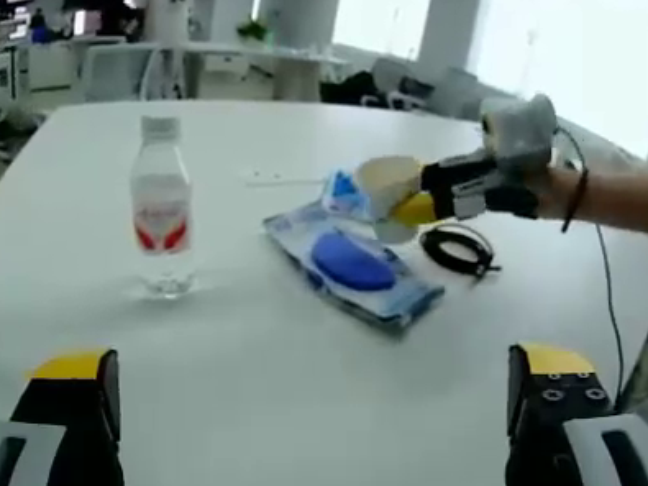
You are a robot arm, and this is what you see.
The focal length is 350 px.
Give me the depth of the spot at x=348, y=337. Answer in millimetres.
328 mm
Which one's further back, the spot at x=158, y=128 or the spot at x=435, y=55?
The spot at x=435, y=55
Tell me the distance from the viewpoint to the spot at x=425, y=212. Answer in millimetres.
334 mm
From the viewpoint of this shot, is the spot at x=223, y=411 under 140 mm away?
Nope
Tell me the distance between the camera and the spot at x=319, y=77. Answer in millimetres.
2972 mm
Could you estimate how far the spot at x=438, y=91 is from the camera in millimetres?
2216 mm
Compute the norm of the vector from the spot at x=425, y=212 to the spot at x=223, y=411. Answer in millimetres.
255 mm
